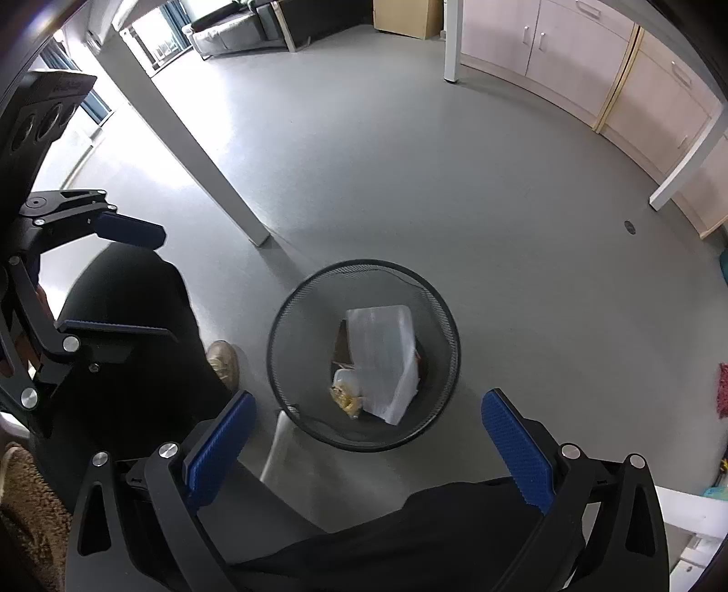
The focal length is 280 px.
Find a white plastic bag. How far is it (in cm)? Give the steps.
Location: (387, 354)
Edge pixels: (354, 369), (416, 362)
Size in the image = sqrt((416 - 354)^2 + (369 - 362)^2) = 62 px
True size ≈ 11.3 cm
Depth = focal length * true size / size in the image = 280 * 11.3 / 62 = 51.0 cm
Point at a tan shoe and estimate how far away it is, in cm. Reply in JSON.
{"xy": [224, 361], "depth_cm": 62.5}
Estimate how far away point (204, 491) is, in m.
0.062
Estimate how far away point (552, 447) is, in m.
0.070
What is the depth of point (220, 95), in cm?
112.8
